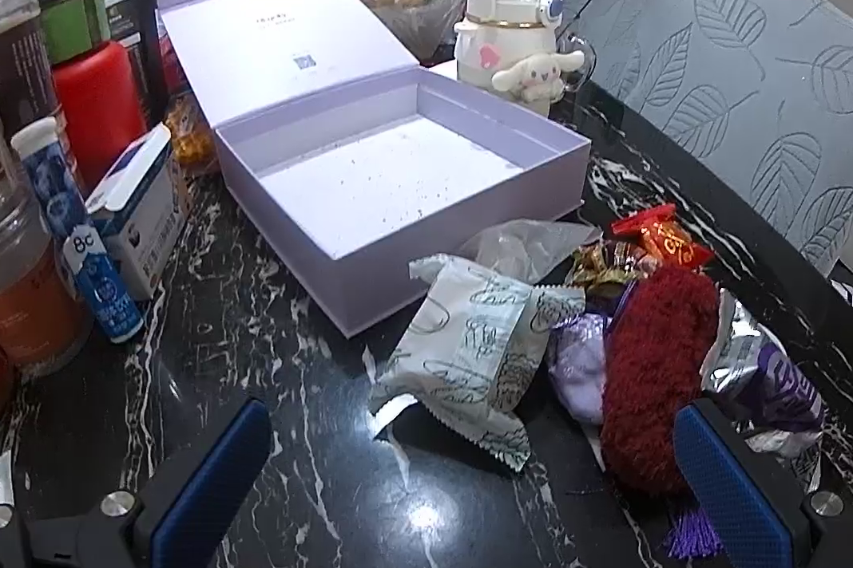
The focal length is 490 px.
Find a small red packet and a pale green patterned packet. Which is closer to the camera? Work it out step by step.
Small red packet: at (662, 236), depth ≈ 32.2 cm
Pale green patterned packet: at (470, 356), depth ≈ 20.8 cm
Comparison: 20.8 < 32.2
Closer to the camera: pale green patterned packet
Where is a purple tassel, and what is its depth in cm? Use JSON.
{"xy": [695, 534], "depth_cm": 18.8}
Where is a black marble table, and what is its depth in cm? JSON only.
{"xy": [311, 515], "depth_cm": 19.8}
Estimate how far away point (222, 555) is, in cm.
17.5
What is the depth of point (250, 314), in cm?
29.3
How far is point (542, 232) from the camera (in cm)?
26.4
